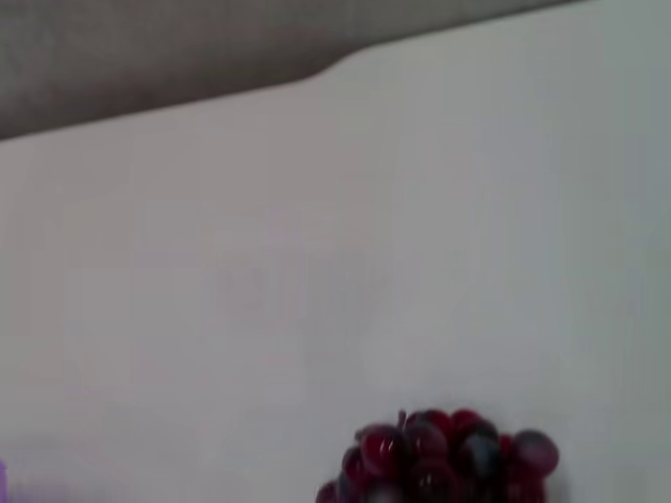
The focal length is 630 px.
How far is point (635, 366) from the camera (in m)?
0.305
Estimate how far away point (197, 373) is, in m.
0.374
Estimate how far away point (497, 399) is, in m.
0.314
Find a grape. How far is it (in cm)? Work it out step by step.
Position in the image: (535, 453)
Edge pixels: (511, 450), (557, 458)
Span in the image = √((557 − 511)² + (458 − 450)²) = 47 px
True span ≈ 1.7 cm
Distance from the camera = focal length × true span ÷ span in the image = 630 × 1.7 ÷ 47 = 22.8 cm
